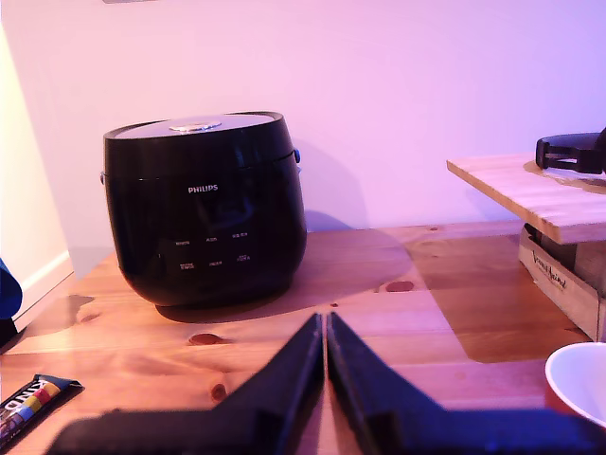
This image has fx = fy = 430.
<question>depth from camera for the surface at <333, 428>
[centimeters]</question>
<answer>approximately 34.5 centimeters</answer>
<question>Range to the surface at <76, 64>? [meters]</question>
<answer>approximately 0.704 meters</answer>
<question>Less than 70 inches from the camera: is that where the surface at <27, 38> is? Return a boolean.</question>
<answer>true</answer>
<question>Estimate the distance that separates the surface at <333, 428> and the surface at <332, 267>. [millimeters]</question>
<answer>approximately 307 millimeters</answer>
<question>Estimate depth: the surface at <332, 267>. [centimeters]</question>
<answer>approximately 63.2 centimeters</answer>
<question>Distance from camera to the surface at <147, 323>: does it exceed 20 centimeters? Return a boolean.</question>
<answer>true</answer>
